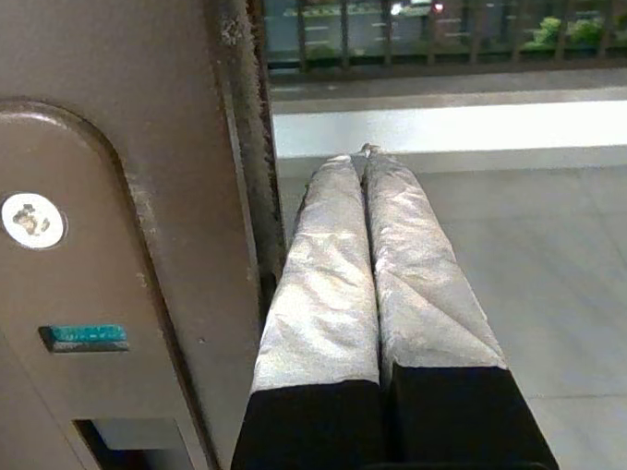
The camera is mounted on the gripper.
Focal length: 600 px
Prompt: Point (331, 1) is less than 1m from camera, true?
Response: No.

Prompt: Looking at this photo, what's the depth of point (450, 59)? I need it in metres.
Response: 1.889m.

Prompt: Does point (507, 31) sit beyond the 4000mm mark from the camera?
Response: No.

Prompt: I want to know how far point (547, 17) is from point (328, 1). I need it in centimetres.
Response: 67.6cm.

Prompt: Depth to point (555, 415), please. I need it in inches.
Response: 48.5in.

